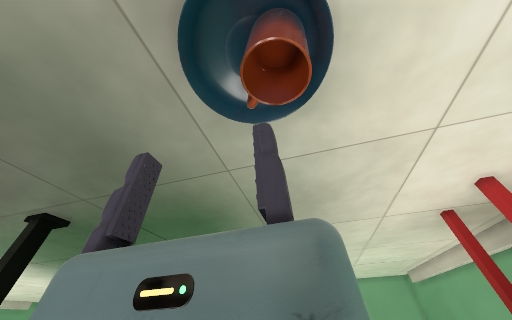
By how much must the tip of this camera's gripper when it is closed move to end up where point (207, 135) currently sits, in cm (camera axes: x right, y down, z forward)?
(-10.6, -3.8, 28.9)

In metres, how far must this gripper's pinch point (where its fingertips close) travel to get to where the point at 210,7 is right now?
0.21

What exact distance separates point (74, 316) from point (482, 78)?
1.853ft

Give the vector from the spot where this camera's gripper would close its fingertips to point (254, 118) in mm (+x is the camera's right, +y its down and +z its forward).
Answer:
(-2, -57, 205)

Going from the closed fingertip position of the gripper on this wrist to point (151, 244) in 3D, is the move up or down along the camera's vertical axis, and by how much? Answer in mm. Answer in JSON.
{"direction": "down", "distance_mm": 46}

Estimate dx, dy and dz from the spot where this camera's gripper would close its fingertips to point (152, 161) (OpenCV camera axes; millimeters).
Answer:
(-70, 17, 9)

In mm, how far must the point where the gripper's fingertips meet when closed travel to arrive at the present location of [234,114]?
212

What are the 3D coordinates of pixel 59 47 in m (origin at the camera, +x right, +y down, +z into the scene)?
(-0.288, -0.165, 0.270)

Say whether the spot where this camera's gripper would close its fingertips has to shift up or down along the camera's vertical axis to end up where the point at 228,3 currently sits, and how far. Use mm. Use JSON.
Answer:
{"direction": "up", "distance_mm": 177}

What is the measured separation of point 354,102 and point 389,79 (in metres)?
0.06

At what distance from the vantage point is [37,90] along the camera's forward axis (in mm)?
318

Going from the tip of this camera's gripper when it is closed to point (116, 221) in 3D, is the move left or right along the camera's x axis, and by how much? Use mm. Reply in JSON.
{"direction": "left", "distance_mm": 70}

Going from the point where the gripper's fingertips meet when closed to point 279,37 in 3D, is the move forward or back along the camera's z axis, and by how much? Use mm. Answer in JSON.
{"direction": "forward", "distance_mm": 58}

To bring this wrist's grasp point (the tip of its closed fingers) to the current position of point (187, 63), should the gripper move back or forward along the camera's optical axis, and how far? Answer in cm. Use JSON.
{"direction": "forward", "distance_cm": 13.4}

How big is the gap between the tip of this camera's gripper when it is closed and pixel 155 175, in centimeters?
7.4

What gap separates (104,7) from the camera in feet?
0.78

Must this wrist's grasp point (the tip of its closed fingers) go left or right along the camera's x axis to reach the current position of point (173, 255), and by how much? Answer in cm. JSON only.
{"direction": "left", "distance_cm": 2.6}

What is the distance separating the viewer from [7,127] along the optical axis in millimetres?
374

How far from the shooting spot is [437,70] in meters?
0.31

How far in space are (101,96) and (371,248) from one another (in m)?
1.45
